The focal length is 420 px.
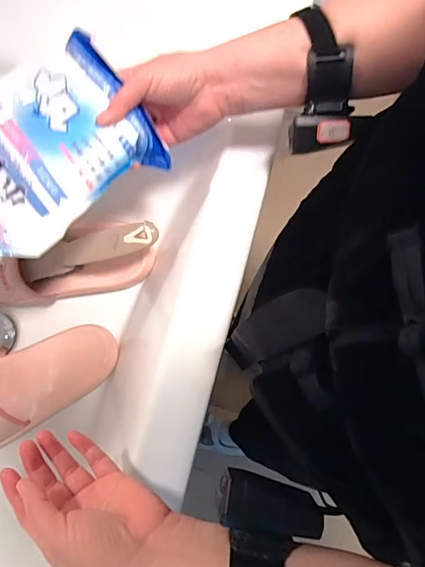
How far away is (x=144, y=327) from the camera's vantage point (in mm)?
551

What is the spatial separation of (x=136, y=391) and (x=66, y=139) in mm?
308

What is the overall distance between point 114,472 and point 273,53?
14.67 inches

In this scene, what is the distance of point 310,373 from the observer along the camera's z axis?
0.887 feet

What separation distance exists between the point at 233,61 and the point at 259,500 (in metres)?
0.342

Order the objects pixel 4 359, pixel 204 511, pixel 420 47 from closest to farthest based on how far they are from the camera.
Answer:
pixel 420 47 < pixel 4 359 < pixel 204 511

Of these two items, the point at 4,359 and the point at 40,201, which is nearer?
the point at 40,201

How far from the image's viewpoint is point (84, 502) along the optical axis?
1.086 feet

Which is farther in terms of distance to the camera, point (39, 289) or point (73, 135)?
point (39, 289)

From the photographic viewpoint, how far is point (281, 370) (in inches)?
11.16

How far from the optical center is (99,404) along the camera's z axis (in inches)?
20.73

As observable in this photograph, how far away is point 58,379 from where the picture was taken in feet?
1.717

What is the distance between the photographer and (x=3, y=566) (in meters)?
0.425

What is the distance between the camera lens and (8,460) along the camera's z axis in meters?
0.497

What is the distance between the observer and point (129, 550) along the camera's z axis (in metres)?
0.272

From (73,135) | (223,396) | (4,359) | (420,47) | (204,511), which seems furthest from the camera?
(223,396)

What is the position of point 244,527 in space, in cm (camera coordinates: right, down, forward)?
(2.0, 15.8, 27.3)

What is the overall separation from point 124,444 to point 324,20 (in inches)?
18.51

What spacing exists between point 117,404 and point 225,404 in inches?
28.96

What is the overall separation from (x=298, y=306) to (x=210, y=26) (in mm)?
492

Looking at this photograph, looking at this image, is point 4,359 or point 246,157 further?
point 4,359

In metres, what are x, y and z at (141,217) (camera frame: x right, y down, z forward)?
(-0.091, -0.083, 0.531)

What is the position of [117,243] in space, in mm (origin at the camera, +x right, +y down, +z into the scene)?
(-108, -46, 475)
